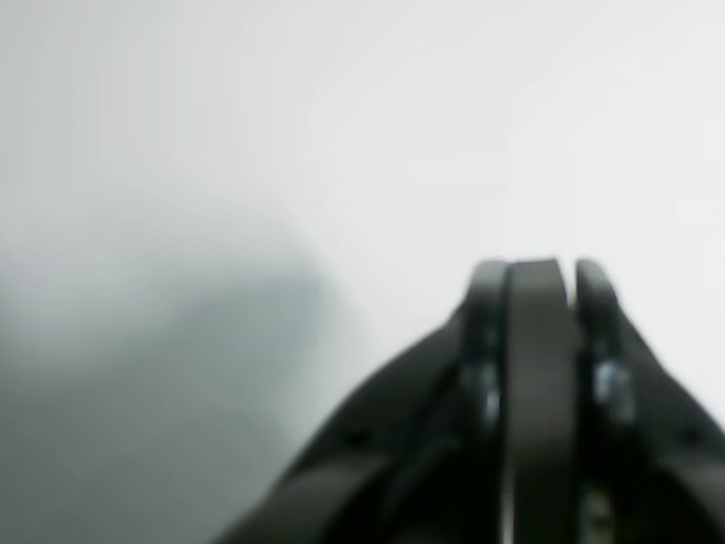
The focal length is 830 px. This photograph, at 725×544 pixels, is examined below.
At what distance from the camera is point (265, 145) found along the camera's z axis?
207 mm

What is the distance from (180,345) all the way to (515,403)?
127mm

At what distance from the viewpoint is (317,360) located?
0.195 m

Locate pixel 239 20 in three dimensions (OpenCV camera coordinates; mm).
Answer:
(-28, -60, 213)

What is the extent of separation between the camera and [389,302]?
19.3cm

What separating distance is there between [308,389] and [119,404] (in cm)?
4.7

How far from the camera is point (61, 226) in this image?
22.0 centimetres

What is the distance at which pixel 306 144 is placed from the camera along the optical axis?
8.02 inches

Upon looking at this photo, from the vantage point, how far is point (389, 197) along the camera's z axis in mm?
196

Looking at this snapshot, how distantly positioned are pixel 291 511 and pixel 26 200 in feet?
0.556

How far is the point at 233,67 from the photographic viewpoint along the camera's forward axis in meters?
0.212

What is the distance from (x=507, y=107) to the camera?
0.191m

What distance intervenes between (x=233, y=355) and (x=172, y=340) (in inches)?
0.62

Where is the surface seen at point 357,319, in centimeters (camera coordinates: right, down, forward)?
(0.0, 1.1, 19.4)

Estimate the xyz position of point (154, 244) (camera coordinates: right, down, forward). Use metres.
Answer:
(-0.048, -0.006, 0.212)

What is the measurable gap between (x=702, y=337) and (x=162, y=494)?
0.130 metres

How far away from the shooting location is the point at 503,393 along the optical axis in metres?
0.095
